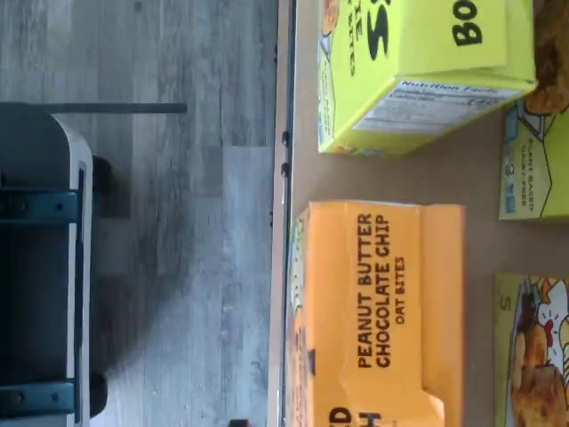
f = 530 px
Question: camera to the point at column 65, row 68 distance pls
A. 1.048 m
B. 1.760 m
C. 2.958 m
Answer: A.

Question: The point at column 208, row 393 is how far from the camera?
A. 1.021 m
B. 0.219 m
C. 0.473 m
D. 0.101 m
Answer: A.

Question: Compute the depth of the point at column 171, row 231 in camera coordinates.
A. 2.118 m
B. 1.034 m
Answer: B.

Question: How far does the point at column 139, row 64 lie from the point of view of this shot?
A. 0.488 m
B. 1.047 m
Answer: B.

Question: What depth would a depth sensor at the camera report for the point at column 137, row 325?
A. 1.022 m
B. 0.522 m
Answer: A.

